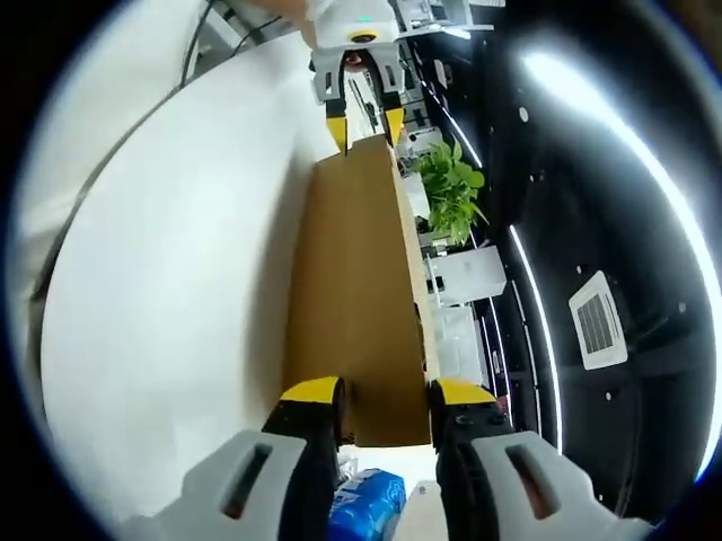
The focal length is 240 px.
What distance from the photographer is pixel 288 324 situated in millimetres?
160

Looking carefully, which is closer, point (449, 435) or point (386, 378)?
point (449, 435)

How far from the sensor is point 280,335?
150 mm

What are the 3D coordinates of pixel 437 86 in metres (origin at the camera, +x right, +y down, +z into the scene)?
(1.396, -4.679, 4.369)

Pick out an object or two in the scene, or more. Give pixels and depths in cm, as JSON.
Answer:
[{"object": "lid", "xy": [352, 282], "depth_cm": 15.2}, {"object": "green plant", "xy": [451, 186], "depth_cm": 70.2}]

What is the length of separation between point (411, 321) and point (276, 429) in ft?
0.283

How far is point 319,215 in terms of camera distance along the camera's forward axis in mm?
197

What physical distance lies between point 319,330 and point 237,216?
92 mm

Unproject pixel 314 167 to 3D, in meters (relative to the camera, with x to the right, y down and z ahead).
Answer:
(-0.078, -0.127, 0.252)

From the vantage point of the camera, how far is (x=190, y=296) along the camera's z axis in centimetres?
8.8

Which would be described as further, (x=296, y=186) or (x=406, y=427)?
(x=296, y=186)

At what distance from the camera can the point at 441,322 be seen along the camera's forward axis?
1226mm

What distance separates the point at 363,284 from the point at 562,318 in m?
3.701

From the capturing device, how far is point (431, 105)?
4.640m

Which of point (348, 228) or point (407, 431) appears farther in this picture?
point (348, 228)

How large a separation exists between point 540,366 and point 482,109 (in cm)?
510.7

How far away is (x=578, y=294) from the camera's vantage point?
206.9cm

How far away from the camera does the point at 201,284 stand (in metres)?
0.097
